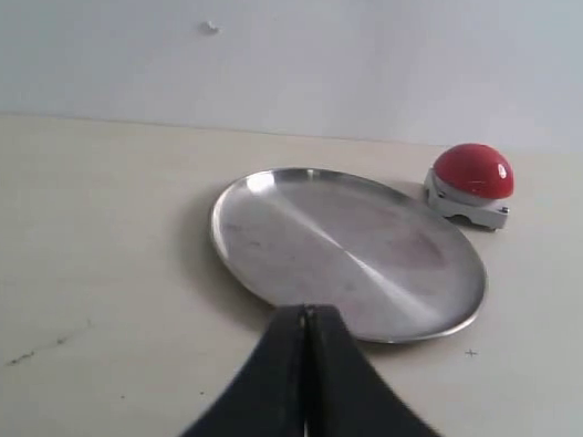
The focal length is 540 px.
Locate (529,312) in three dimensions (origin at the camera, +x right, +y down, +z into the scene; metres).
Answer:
(0.213, 0.084, 0.490)

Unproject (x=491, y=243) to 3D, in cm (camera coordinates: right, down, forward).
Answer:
(21.4, 2.7, 58.1)

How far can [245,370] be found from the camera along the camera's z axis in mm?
89

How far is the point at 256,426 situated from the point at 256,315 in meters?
0.35

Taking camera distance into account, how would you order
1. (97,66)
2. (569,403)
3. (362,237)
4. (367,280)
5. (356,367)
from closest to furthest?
(356,367), (569,403), (367,280), (362,237), (97,66)

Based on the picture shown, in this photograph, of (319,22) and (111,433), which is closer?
(111,433)

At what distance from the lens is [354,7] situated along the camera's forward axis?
0.62m

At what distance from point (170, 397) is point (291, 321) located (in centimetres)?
26.2

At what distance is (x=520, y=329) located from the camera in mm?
465

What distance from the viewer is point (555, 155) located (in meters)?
0.86

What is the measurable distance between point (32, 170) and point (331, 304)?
31.0 cm

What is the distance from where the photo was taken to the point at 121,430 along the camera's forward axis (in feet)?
1.04

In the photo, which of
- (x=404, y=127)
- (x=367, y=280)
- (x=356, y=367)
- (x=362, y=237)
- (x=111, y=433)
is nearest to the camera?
(x=356, y=367)

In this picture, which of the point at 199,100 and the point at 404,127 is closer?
the point at 199,100

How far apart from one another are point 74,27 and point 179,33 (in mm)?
106

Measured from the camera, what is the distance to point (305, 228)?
0.53m

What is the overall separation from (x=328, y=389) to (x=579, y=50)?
2.603 feet

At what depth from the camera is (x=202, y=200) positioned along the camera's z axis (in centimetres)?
53.9

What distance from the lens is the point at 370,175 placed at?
663 mm

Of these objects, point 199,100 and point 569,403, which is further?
point 199,100

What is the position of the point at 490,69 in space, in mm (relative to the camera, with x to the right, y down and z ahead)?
(265, -199, 717)

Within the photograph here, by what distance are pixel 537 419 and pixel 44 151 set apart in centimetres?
50.0

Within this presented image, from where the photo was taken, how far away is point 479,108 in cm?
75.6
